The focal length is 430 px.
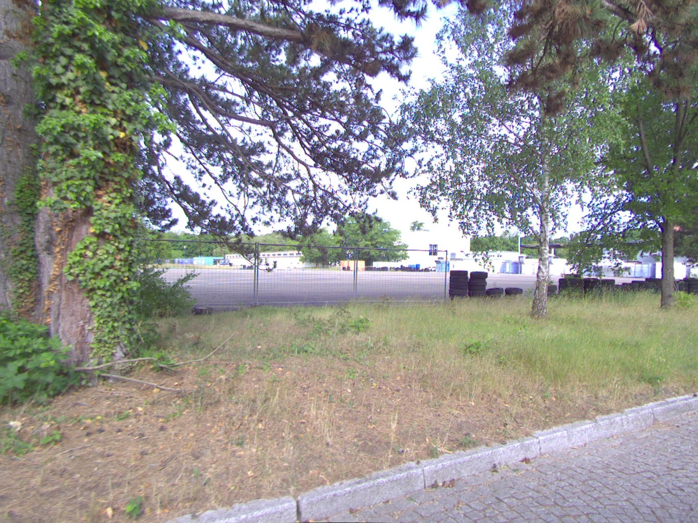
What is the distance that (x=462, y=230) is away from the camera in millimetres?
12115

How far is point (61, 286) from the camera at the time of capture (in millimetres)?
3732

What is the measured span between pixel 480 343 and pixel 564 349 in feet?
3.56

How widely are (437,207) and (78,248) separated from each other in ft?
31.8

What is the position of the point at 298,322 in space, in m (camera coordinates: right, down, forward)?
(-0.94, 1.09, 7.95)

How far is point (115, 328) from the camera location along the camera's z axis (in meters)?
3.98

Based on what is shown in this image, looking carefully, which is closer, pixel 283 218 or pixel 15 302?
pixel 15 302

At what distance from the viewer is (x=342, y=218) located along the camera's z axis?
11.2 metres

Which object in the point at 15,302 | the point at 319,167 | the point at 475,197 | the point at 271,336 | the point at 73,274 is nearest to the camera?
the point at 73,274

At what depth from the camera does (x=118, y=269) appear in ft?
12.9

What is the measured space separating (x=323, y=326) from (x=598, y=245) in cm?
1305

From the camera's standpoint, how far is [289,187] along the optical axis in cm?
1022

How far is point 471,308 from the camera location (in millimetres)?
11216

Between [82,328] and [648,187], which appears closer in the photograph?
[82,328]

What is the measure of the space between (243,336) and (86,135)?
3.53 meters

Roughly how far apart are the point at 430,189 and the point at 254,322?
565 cm

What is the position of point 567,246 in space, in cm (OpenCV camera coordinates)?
(834, -55, 1657)

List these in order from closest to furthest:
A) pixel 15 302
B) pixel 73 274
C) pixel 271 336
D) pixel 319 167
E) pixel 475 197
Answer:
pixel 73 274 < pixel 15 302 < pixel 271 336 < pixel 319 167 < pixel 475 197

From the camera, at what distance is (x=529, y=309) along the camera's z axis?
35.2ft

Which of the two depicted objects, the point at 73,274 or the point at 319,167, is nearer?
the point at 73,274

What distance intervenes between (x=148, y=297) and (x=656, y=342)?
1029 cm

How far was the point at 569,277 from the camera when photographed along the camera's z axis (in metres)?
16.5

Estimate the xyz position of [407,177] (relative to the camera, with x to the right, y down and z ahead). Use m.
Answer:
(1.31, -1.83, 9.73)
